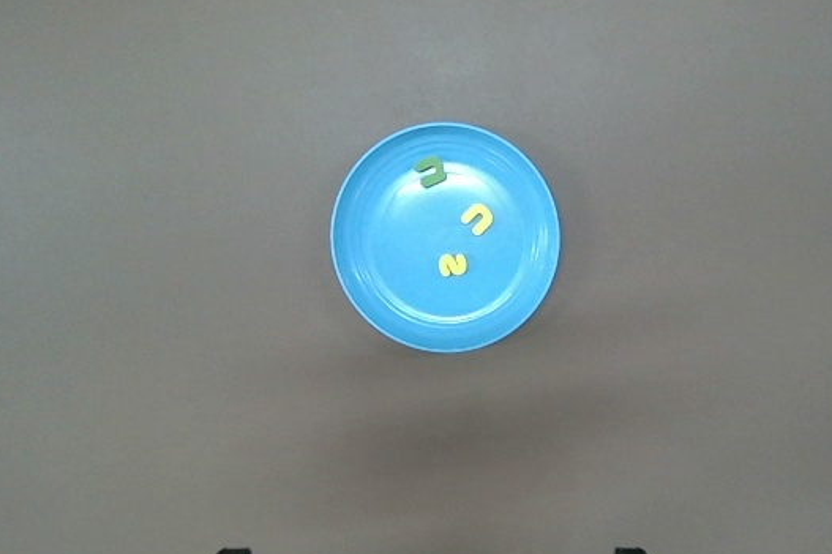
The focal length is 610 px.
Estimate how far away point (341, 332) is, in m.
0.570
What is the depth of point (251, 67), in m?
0.518
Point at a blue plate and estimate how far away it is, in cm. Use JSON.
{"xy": [445, 228], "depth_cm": 54.2}
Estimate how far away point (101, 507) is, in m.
0.609
